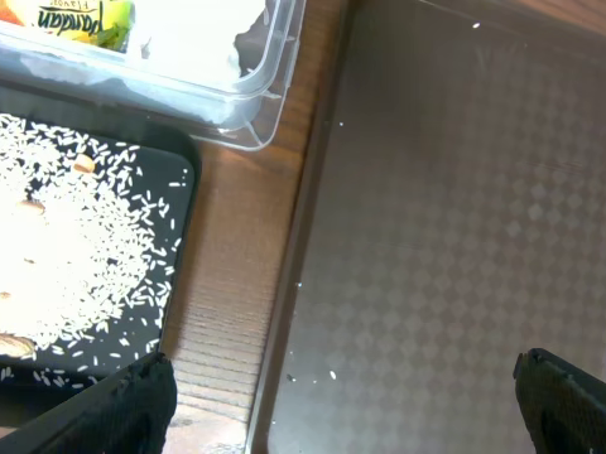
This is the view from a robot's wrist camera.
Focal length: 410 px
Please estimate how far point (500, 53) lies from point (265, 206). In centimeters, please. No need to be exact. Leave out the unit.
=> 23
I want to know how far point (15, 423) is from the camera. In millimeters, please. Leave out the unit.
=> 272
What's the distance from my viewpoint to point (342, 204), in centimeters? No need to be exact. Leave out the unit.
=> 31
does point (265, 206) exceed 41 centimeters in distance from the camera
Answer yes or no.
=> no
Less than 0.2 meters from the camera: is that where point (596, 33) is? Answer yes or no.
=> no
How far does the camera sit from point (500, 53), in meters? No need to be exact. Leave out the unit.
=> 0.33
